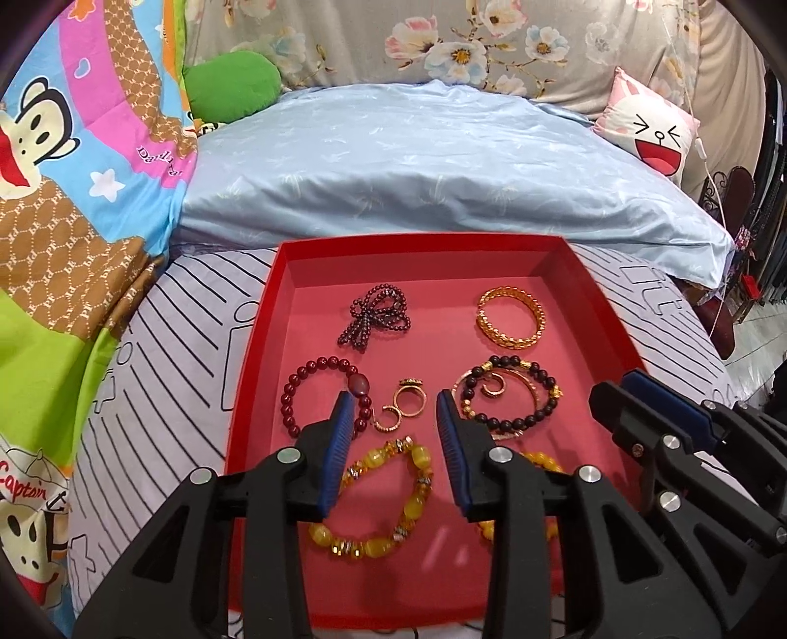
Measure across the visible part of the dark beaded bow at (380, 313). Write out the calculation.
Real size ≈ 5.4 cm
Endpoints: (343, 332), (406, 301)
Size in pixels = √((406 − 343)² + (332 − 301)²) = 70 px
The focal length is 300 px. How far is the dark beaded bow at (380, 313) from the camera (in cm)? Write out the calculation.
Depth = focal length × real size / size in pixels = 300 × 5.4 / 70 = 23.1 cm
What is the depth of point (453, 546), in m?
0.127
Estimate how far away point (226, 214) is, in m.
0.335
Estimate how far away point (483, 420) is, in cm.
17.1
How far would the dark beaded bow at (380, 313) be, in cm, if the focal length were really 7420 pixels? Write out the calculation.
Depth = focal length × real size / size in pixels = 7420 × 5.4 / 70 = 572.4 cm
